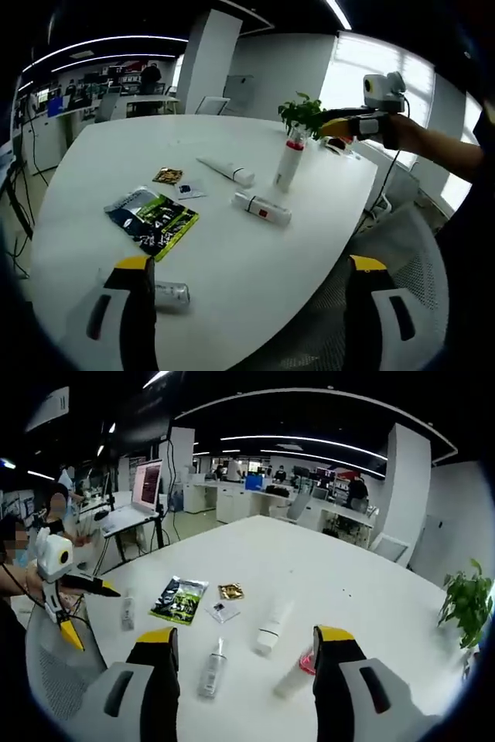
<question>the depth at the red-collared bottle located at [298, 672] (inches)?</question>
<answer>~6.4 in</answer>
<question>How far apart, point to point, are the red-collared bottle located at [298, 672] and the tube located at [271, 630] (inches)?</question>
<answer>~5.9 in</answer>
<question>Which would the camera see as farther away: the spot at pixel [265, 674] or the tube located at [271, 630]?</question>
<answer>the tube located at [271, 630]</answer>
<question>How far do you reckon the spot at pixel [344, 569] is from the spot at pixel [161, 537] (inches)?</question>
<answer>~37.4 in</answer>
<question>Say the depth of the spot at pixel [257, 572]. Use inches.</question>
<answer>~21.7 in</answer>
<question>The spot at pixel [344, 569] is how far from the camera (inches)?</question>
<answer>~23.8 in</answer>
